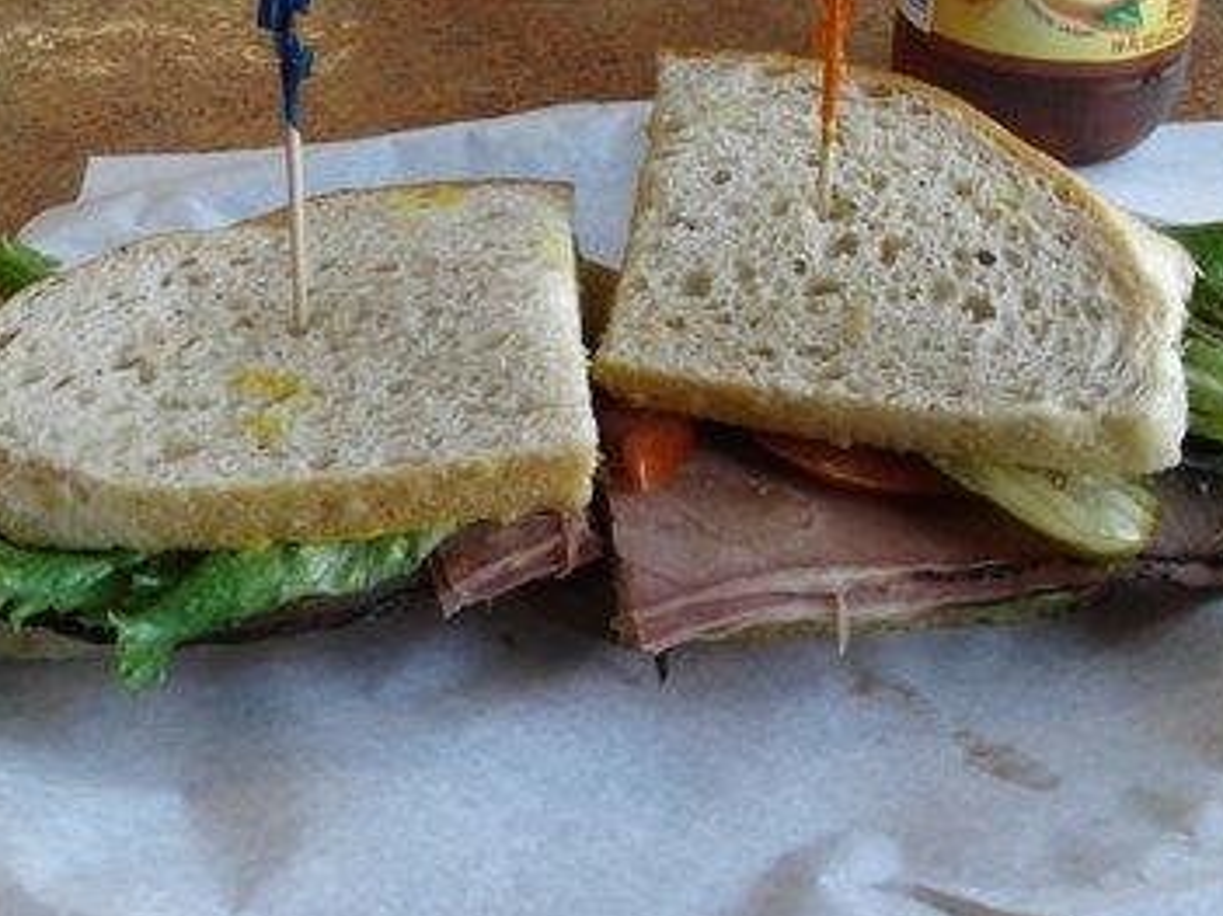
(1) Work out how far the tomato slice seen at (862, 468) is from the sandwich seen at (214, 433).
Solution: 130 millimetres
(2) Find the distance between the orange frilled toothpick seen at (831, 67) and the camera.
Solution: 550 millimetres
